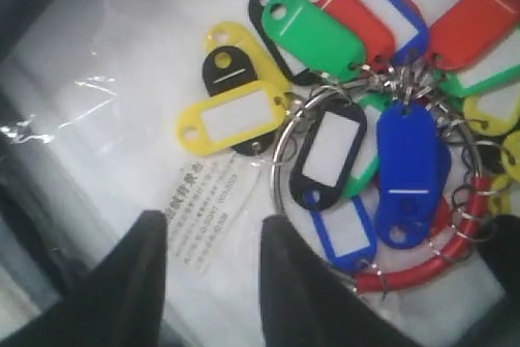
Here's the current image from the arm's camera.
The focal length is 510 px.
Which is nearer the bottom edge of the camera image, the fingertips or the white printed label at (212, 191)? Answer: the fingertips
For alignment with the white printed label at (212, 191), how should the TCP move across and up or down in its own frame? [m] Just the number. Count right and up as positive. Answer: (0.001, -0.034)
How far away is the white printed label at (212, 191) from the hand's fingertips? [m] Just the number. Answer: 0.099
